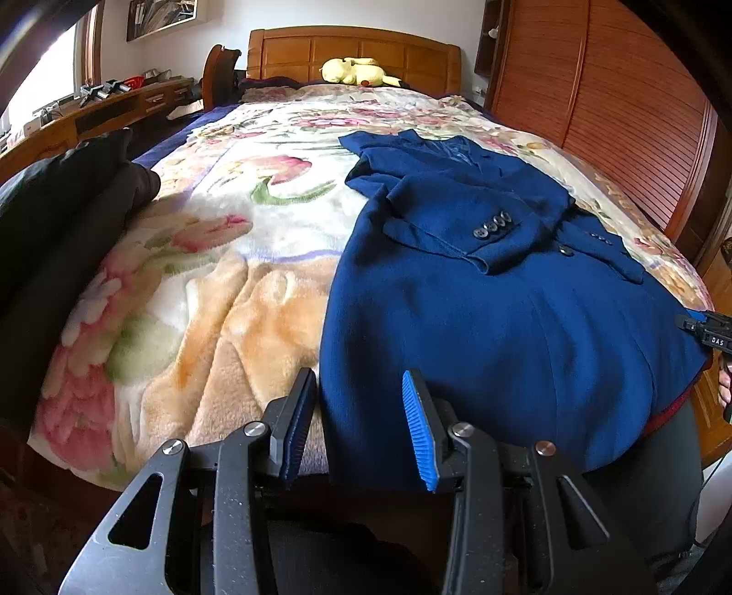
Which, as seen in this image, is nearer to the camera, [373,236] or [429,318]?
[429,318]

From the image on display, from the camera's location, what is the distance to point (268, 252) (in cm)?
19.7

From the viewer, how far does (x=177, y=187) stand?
12.05 inches

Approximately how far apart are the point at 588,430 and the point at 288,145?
1.782 feet

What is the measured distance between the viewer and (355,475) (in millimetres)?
90

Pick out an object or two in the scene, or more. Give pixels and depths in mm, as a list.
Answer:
- yellow stuffed toy (355, 71): 1131 mm
- long navy blue coat (481, 321): 149 mm
- flowered blanket (220, 284): 160 mm

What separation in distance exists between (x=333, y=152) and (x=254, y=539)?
18.71 inches

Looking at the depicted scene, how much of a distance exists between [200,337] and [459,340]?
132mm

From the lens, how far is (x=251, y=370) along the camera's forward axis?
0.118 metres

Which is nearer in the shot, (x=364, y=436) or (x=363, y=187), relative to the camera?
(x=364, y=436)

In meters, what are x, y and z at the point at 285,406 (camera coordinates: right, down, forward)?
(-0.024, 0.032, 0.087)

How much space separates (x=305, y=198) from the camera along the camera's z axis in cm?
28.4

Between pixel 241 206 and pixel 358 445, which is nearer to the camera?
pixel 358 445

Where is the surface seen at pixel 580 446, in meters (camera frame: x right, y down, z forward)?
(0.116, 0.071, 0.100)

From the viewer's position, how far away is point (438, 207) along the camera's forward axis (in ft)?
0.750

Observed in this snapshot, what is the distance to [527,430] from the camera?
10.7 cm

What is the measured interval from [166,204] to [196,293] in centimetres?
21.7

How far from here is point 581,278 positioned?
0.643ft
